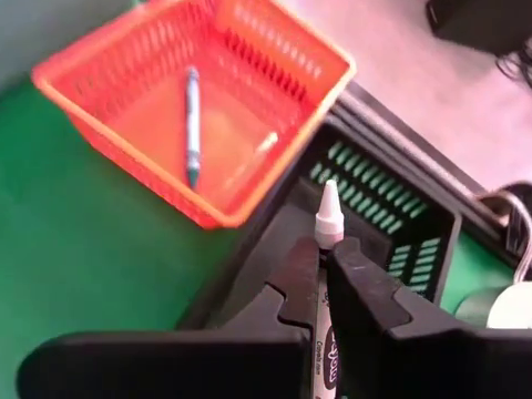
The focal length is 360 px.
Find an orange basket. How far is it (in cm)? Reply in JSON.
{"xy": [276, 73], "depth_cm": 27.4}
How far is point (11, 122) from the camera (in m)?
0.20
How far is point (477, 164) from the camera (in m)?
1.75
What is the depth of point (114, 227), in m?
0.20
